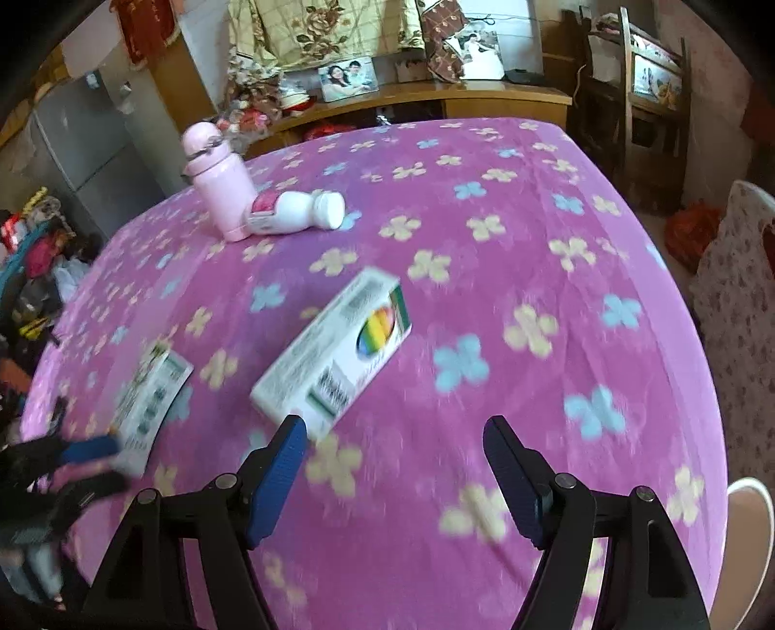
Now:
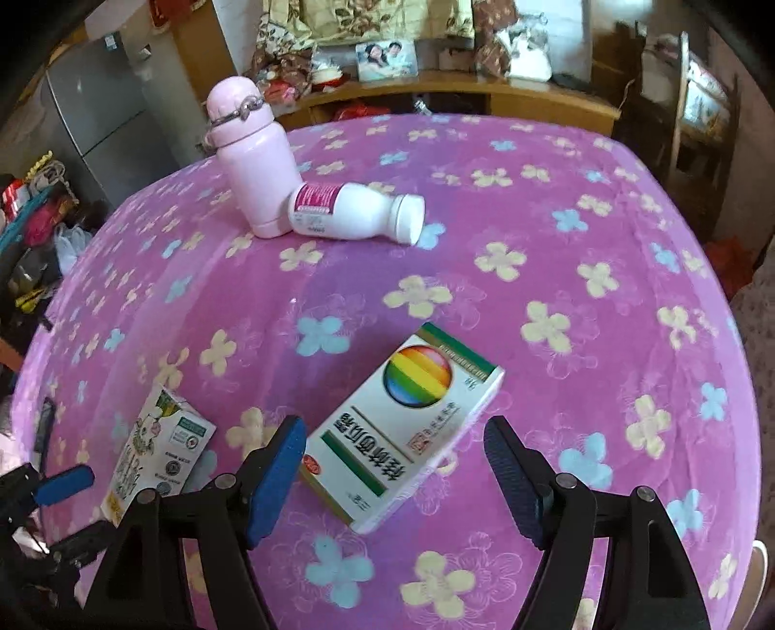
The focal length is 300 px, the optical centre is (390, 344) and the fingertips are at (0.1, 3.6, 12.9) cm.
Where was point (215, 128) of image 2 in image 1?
[190, 162]
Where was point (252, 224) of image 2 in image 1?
[223, 232]
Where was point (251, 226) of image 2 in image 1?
[223, 234]
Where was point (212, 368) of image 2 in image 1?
[194, 332]
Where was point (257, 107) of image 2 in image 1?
[219, 144]
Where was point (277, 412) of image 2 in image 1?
[235, 349]
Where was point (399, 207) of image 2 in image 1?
[319, 201]
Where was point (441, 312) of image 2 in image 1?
[349, 269]
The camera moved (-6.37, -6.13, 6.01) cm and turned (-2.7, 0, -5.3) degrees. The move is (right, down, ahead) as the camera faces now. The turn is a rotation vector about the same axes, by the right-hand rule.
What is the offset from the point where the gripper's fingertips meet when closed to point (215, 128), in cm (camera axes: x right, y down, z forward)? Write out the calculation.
In image 1: (190, 162)
Lens distortion: too large to triangulate
Depth by eye ≈ 16.7 cm
Right of the camera ≈ -14.5 cm
Down from the camera ≈ -17.8 cm
From the fingertips = (right, down, depth) − fingertips = (-14.5, -17.8, 16.7) − (0.1, 3.6, 12.9) = (-14.6, -21.4, 3.8) cm
Between the fingers? no
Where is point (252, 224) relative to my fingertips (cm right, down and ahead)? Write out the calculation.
In image 1: (223, 232)
Lens distortion: too large to triangulate
Depth by eye ≈ 26.0 cm
Right of the camera ≈ -13.8 cm
Down from the camera ≈ -12.0 cm
From the fingertips = (right, down, depth) − fingertips = (-13.8, -12.0, 26.0) − (0.1, 3.6, 12.9) = (-13.9, -15.6, 13.1) cm
Between the fingers? no
